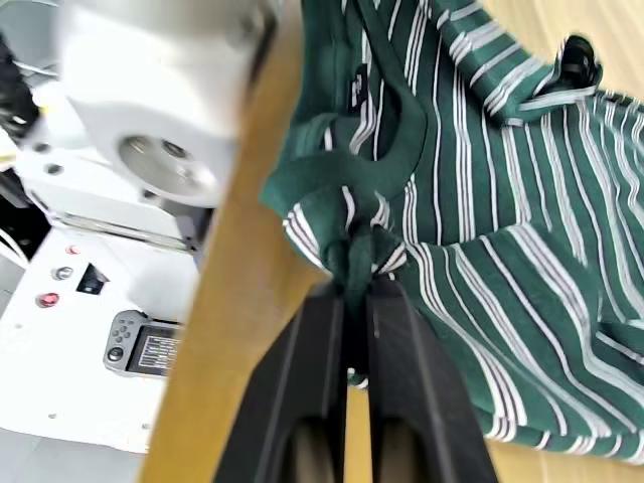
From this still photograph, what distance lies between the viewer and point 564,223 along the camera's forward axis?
0.209m

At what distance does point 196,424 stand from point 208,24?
169 millimetres

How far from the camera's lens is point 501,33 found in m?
0.250

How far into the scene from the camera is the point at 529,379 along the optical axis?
148 mm

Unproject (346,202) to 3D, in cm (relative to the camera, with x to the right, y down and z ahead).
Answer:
(0.6, -1.8, 9.6)

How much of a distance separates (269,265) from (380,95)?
134 mm

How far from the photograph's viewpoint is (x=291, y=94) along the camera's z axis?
17.6 centimetres

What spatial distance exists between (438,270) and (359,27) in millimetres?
175

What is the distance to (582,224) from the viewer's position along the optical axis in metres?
0.213

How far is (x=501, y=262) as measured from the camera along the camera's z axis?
17.7cm

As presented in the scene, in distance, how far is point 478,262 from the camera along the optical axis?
0.176 meters

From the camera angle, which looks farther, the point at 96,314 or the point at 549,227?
the point at 96,314

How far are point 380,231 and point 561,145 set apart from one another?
238mm

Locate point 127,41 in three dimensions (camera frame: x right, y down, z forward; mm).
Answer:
(-89, -96, 134)

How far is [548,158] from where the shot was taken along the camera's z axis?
0.231 meters

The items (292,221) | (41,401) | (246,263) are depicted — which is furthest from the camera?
(41,401)

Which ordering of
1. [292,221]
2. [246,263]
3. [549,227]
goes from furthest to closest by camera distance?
1. [549,227]
2. [246,263]
3. [292,221]

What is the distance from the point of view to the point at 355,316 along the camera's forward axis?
78 mm

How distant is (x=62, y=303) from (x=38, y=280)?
78 millimetres

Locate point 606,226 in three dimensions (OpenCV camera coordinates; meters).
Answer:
(0.199, -0.023, 0.217)

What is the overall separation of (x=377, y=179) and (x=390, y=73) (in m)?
0.107

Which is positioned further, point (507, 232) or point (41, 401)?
point (41, 401)

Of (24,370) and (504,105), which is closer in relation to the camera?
(504,105)
